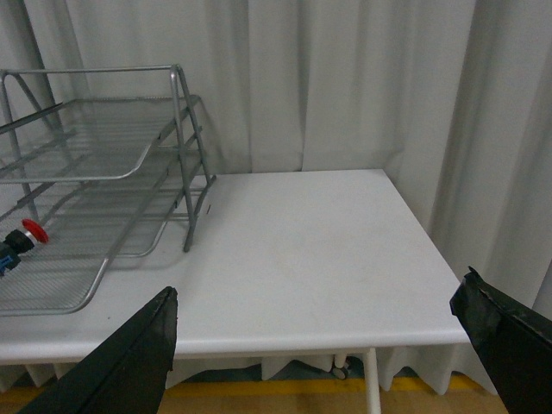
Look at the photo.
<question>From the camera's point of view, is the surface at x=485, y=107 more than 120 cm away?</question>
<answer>no</answer>
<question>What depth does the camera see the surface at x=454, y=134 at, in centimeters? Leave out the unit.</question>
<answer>70.9</answer>
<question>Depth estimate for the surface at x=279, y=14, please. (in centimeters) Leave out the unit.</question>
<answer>61.3</answer>
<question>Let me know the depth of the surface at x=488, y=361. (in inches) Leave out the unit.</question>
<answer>3.5</answer>
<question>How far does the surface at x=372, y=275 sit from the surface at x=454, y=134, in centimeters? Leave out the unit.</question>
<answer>39.9</answer>
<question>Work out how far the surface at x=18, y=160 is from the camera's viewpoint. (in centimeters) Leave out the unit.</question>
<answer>51.4</answer>
